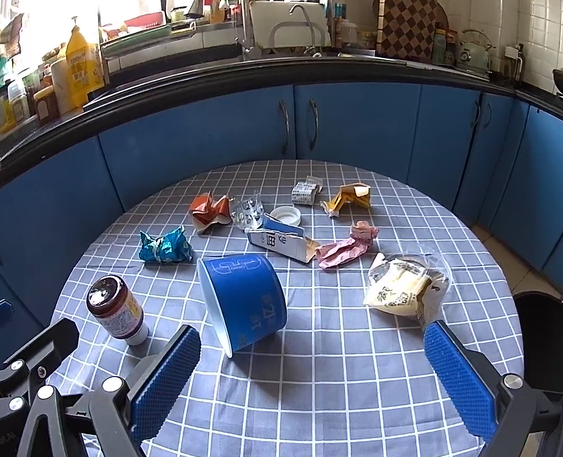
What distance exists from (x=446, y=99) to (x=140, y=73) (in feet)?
3.219

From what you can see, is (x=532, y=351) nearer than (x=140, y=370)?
No

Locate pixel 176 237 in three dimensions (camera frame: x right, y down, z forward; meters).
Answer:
(-0.125, 0.009, 0.312)

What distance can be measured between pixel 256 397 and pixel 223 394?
29mm

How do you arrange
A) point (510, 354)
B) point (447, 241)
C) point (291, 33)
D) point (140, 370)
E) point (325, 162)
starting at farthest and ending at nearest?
1. point (291, 33)
2. point (325, 162)
3. point (447, 241)
4. point (510, 354)
5. point (140, 370)

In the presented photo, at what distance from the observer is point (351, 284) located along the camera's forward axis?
28.3cm

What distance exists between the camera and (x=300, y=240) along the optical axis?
298 millimetres

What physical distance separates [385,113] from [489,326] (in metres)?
0.558

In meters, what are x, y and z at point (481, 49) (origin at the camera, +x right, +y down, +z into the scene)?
(0.962, -0.941, 0.906)

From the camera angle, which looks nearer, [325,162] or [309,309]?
[309,309]

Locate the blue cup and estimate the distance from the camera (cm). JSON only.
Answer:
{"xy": [244, 300], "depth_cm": 19.3}

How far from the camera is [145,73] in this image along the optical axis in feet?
2.466

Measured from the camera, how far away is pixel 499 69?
990 millimetres

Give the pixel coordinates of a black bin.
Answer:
(556, 340)

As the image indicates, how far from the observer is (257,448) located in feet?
0.523

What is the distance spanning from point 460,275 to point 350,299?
5.56 inches

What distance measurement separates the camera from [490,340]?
0.665 feet

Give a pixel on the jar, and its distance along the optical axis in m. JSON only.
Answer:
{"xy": [116, 309], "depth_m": 0.199}

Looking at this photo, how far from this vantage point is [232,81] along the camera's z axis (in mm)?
441

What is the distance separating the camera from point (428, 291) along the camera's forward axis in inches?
8.15
